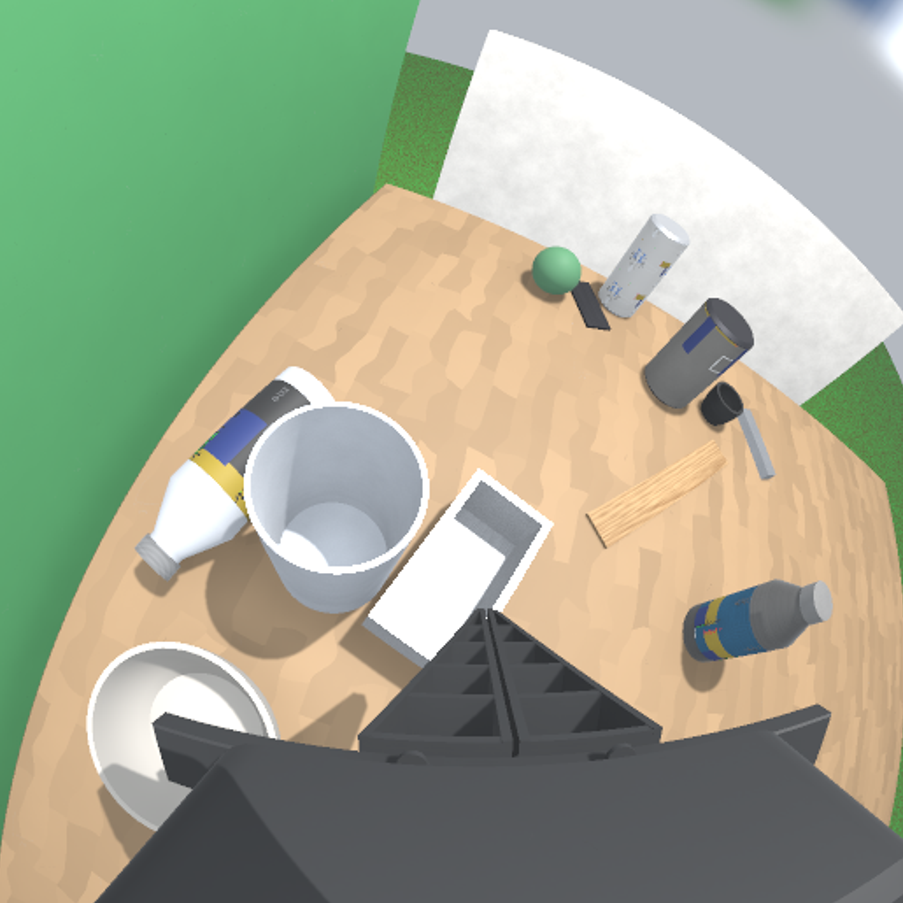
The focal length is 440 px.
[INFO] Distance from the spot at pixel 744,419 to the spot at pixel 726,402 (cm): 4.6 cm
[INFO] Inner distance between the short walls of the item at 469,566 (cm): 10.7 cm
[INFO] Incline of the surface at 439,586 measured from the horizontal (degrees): 0°
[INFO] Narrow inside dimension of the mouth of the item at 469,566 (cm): 5.0 cm
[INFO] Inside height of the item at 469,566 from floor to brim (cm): 4.8 cm
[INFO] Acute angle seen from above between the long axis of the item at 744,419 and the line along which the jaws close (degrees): 81°
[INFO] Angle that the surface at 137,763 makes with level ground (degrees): 73°
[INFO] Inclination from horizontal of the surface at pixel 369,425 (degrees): 90°
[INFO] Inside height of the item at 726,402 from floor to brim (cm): 3.2 cm
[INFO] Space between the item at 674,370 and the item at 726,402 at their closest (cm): 1.6 cm
